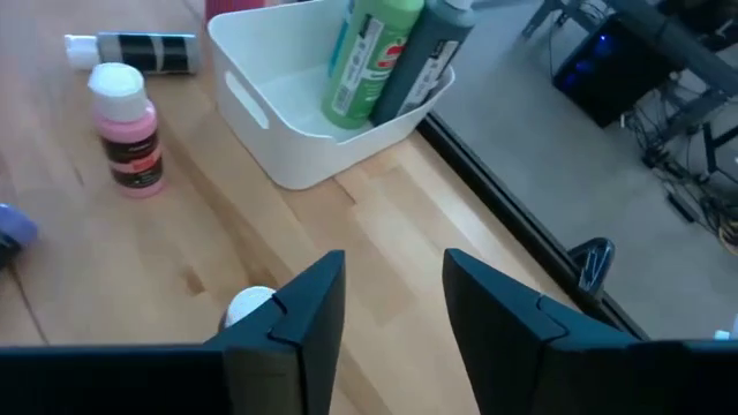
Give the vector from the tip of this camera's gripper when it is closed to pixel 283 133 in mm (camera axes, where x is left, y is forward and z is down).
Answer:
(70, 156, -68)

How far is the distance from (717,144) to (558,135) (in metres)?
1.166

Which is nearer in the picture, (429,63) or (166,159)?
(166,159)

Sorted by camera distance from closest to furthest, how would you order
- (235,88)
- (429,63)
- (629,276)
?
(235,88), (429,63), (629,276)

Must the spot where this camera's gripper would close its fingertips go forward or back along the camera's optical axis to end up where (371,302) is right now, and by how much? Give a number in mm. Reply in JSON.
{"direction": "forward", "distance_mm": 186}

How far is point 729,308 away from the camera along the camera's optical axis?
1.785m

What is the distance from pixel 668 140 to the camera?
90.94 inches

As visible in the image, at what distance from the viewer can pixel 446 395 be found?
275mm

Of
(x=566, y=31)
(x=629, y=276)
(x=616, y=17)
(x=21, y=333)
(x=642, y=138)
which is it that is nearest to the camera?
(x=21, y=333)

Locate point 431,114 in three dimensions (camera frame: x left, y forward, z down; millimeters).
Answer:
(-73, 419, -99)

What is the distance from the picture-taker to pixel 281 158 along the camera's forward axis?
290 mm

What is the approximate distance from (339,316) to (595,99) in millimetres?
2693

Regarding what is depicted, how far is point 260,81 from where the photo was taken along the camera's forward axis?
36.6cm

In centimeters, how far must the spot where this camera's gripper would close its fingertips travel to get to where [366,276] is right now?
20.1

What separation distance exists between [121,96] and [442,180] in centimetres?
29.0

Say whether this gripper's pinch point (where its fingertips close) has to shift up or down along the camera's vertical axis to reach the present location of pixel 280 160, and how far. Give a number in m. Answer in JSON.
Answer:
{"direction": "up", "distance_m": 0.052}

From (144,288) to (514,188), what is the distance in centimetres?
173.4

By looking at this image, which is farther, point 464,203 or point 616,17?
point 616,17

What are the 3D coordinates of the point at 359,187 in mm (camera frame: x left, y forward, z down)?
(7, 354, -15)

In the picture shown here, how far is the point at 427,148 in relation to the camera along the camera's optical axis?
41.5cm

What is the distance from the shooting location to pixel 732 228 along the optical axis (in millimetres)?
2165

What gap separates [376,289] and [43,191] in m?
0.248

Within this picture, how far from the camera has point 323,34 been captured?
38.2 centimetres

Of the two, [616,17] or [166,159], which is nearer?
[166,159]

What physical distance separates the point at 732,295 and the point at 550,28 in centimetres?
215.1

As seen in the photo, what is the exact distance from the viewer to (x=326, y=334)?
77 mm

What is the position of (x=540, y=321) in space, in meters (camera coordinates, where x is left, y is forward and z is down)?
(-0.031, 0.066, 0.021)
